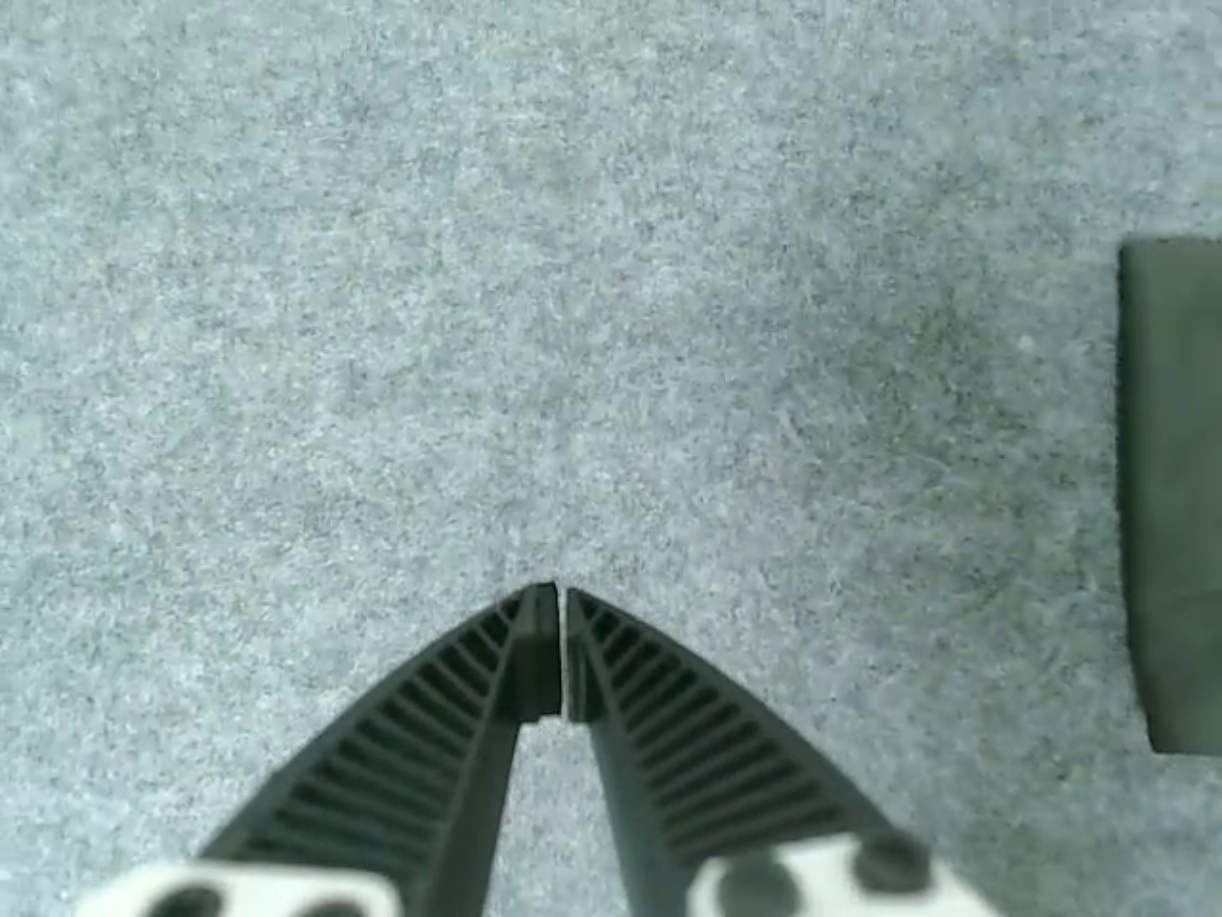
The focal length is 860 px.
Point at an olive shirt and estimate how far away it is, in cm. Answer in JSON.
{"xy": [1173, 488], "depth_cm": 27.7}
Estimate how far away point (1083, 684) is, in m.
0.274
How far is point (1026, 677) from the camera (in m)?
0.276
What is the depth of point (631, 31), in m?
0.303
